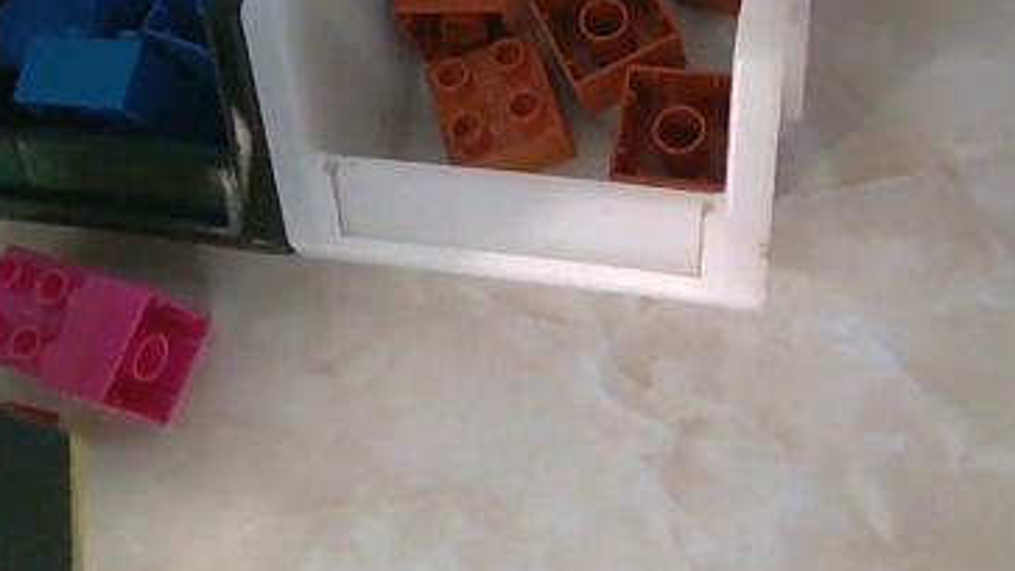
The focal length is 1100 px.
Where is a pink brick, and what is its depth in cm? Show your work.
Location: (102, 340)
Opposite edges: (58, 390), (107, 277)
Apparent span = sqrt((107 - 58)^2 + (390 - 277)^2) = 123 px
True span: about 3.0 cm
Distance = focal length * true span / apparent span = 1100 * 3.0 / 123 = 26.8 cm
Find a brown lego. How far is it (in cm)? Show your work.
Location: (605, 18)
Opposite edges: (555, 57), (665, 2)
Apparent span = sqrt((665 - 555)^2 + (57 - 2)^2) = 123 px
True span: about 3.3 cm
Distance = focal length * true span / apparent span = 1100 * 3.3 / 123 = 29.5 cm
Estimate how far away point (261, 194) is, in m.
0.27
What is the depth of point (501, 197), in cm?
25.9
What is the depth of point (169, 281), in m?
0.32
